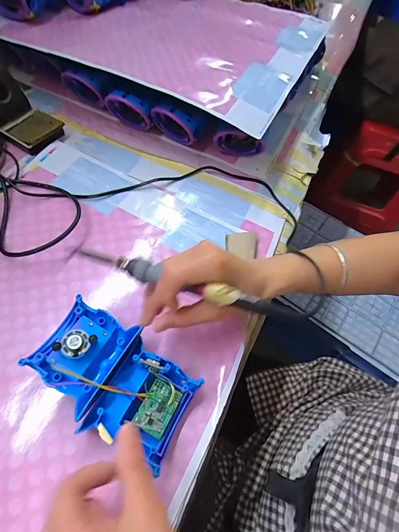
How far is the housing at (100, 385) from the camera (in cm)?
27.2
